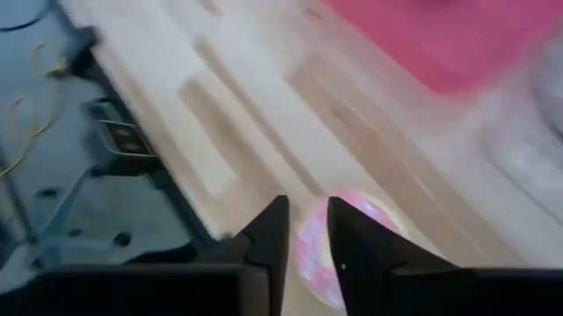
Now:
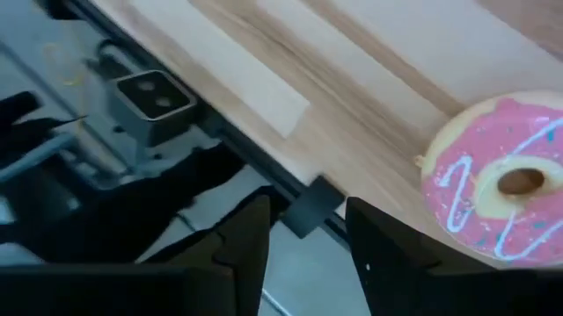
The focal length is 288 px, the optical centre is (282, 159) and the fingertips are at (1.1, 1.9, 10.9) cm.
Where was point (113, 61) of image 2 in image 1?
[102, 111]
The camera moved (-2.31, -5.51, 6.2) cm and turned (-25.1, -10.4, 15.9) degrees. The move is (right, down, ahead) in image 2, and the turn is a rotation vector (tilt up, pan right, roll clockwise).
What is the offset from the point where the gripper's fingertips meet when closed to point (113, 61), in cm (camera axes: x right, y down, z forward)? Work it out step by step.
Same point in image 1: (102, 111)
Lens distortion: small
With the camera's turn undone = (102, 111) rotated by (25.1, 10.4, -15.9) degrees = (125, 27)
Parallax in y = 27 − 61 = -34 px
Pixels from centre = 27 − 159 = -132 px
Depth = (focal length × move down − pixels from centre × move ahead) / parallax = (288 × (-5.51) − (-132) × 6.2) / (-34) = (-1586.88 − (-818.4)) / (-34) = -768.48 / (-34) = 22.6 cm
Right of the camera ≈ -13.4 cm
Down from the camera ≈ -7.8 cm
Offset = (right, down, depth) − fingertips = (-13.4, -7.8, 22.6) − (1.1, 1.9, 10.9) = (-14.5, -9.7, 11.7) cm
Would closing now pinch that exact spot? no
